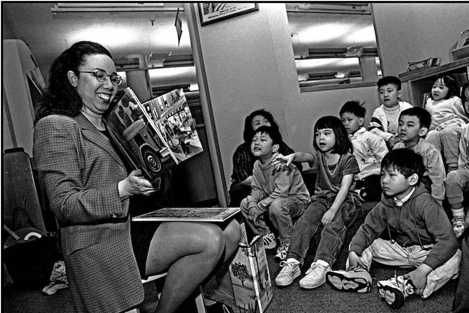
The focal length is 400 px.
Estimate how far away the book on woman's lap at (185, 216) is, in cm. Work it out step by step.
Edges: (133, 216), (234, 216)
Physical size across the line of sight ≈ 32.1 cm
Size in the image = 234 - 133 = 101 px
Depth = focal length · physical size / size in the image = 400 · 32.1 / 101 = 127.1 cm
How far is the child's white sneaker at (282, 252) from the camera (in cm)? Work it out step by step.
Edges: (283, 243), (279, 262)
Physical size across the line of sight ≈ 9.8 cm
Size in the image = √((283 - 279)² + (262 - 243)²) = 19 px
Depth = focal length · physical size / size in the image = 400 · 9.8 / 19 = 206.3 cm
